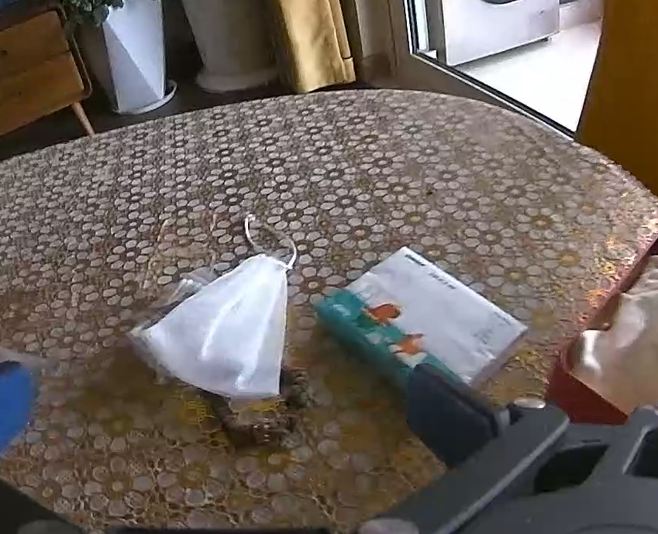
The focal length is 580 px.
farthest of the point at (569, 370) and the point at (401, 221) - The point at (401, 221)
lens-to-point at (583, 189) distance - 48.4 cm
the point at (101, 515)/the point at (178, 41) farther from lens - The point at (178, 41)
